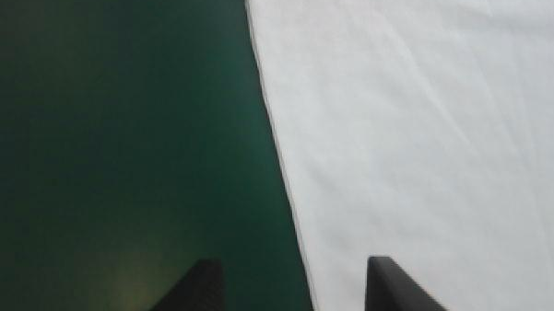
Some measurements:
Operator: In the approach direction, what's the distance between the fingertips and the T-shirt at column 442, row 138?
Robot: 13.8 centimetres along the approach axis.
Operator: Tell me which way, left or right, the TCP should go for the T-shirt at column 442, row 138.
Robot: Right, no doubt.
